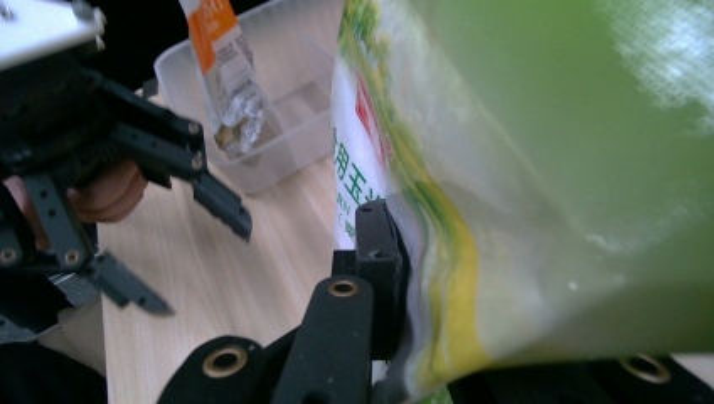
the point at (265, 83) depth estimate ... 39.9 cm
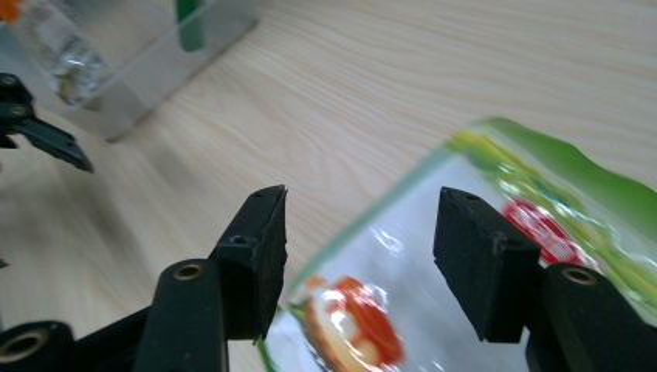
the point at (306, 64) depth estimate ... 31.5 cm
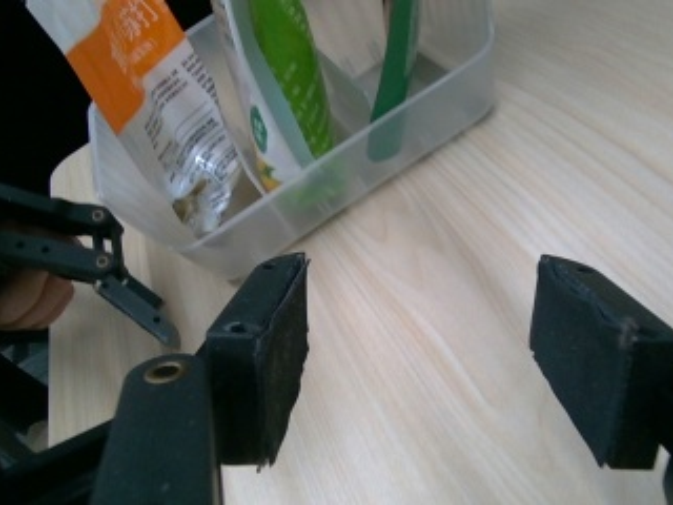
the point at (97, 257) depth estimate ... 21.4 cm
